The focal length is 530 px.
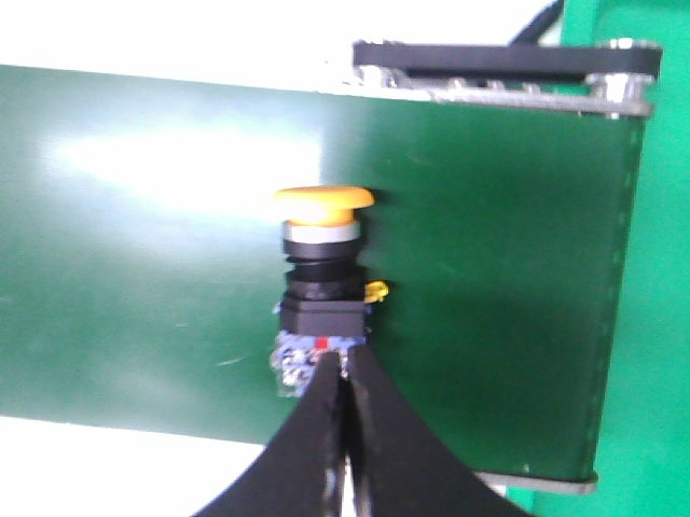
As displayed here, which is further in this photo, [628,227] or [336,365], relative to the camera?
[628,227]

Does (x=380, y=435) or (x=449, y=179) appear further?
(x=449, y=179)

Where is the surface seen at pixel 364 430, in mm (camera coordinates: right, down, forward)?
(4, 29, 83)

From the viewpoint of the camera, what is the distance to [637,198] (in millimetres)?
277

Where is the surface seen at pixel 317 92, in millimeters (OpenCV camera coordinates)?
(-10, -61, 211)

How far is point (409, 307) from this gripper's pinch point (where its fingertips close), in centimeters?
10.4

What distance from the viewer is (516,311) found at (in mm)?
216

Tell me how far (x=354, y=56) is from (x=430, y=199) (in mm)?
68

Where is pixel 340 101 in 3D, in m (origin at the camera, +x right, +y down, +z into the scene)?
(-0.001, -0.057, 0.211)

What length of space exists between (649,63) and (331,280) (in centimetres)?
14.8

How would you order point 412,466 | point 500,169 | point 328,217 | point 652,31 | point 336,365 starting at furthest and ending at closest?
point 652,31
point 500,169
point 328,217
point 336,365
point 412,466

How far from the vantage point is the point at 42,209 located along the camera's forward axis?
0.720 feet

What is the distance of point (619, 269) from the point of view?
0.701 ft

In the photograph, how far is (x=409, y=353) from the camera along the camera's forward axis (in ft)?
0.72

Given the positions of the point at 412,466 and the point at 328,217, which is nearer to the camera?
the point at 412,466

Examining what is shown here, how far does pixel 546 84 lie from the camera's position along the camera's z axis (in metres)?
0.21

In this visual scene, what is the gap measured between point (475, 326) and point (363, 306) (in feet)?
0.18

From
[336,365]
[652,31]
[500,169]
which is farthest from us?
[652,31]

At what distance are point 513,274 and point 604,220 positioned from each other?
0.133 feet

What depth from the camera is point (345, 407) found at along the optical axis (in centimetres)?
9.5

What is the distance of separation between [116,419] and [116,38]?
177 mm

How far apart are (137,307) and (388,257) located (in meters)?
0.11

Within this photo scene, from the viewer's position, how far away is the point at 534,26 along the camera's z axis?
25.2cm

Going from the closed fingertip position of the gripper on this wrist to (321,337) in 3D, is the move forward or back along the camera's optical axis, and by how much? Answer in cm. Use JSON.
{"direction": "forward", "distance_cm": 7.8}

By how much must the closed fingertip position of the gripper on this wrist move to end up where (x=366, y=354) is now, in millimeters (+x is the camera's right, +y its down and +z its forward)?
(2, -9, -6)

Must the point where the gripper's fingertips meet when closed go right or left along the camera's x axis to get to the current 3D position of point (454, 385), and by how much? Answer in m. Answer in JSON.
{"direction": "right", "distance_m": 0.044}

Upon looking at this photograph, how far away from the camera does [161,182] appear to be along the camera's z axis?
217 mm
